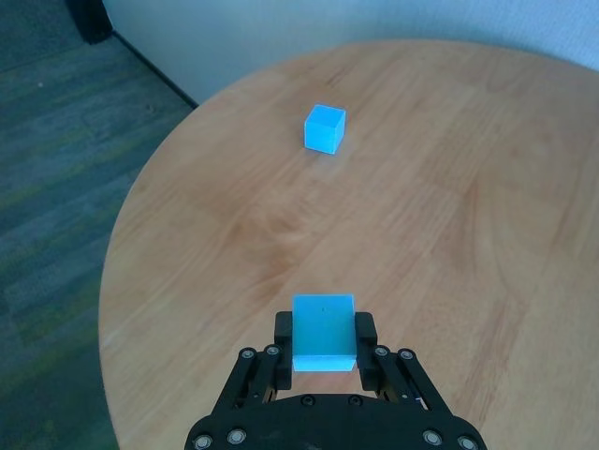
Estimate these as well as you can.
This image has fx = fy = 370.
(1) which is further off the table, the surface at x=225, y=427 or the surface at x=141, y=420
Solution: the surface at x=225, y=427
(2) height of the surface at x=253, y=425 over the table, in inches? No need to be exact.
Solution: 5in
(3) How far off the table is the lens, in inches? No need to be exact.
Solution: 10in
